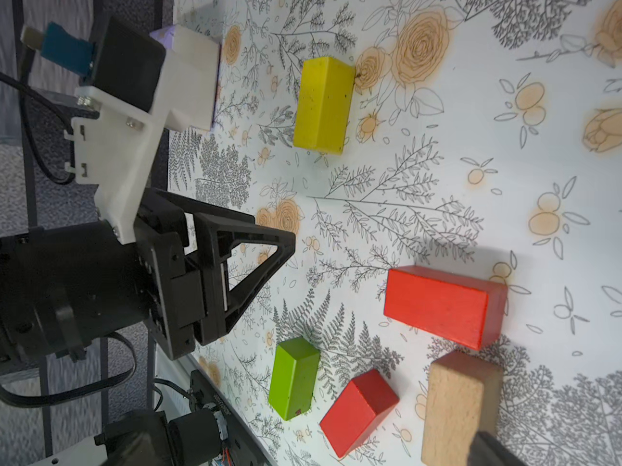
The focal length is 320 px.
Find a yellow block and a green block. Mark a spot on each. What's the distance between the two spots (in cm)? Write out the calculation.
Yellow block: pixel (325, 92), depth ≈ 23.7 cm
Green block: pixel (297, 355), depth ≈ 28.5 cm
Difference across the image ≈ 19.3 cm
Depth difference = 28.5 - 23.7 = 4.8 cm
Straight-line distance = √(difference across the image² + depth difference²) = √(19.3² + 4.8²) = 19.9 cm
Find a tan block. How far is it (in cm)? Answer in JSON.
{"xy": [463, 383], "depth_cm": 17.1}
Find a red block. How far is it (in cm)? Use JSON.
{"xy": [451, 305], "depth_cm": 17.3}
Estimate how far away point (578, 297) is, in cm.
15.6
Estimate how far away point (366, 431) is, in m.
0.233
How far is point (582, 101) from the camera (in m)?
0.151
